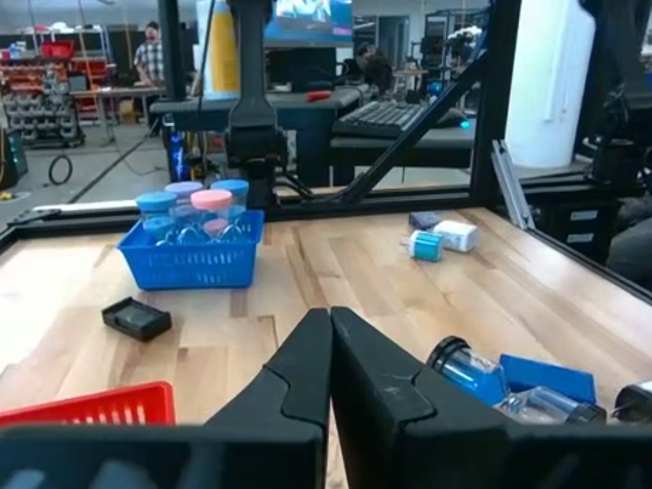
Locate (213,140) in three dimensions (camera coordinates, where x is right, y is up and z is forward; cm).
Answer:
(-28.1, 25.8, 113.4)

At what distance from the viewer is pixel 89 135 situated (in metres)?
4.561

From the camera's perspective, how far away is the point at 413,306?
1.538 ft

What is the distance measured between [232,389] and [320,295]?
16.7cm

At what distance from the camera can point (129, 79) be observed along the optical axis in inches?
171.49

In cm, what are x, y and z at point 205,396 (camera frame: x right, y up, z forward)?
(-9.1, -11.4, 34.0)

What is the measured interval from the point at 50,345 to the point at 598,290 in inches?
21.25

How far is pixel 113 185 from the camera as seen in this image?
11.717 ft

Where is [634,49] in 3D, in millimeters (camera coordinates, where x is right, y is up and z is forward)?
(464, 296, 735)

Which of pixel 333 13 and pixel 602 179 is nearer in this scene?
pixel 602 179

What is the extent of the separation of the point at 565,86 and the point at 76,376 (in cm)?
411.1

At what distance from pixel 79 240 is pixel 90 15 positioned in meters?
4.484

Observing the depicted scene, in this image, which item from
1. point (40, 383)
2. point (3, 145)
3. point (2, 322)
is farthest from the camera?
point (3, 145)

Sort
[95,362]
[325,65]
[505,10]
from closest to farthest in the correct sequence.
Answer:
[95,362]
[505,10]
[325,65]

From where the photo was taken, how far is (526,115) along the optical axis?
3.823 metres

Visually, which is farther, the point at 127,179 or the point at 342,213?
the point at 127,179

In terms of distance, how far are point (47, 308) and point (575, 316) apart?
524mm

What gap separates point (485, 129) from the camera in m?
0.725

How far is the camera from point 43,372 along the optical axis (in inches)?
14.25

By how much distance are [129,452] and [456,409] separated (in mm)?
43

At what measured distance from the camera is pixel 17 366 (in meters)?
0.367

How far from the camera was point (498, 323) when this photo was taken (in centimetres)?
43.8

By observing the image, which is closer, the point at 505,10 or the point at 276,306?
the point at 276,306
